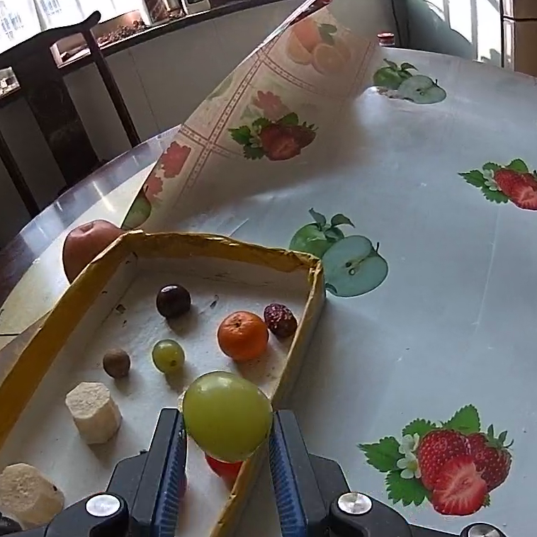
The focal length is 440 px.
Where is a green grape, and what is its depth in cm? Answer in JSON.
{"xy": [226, 415], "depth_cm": 11.0}
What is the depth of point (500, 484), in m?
0.205
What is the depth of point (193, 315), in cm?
35.9
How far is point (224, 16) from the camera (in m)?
1.178
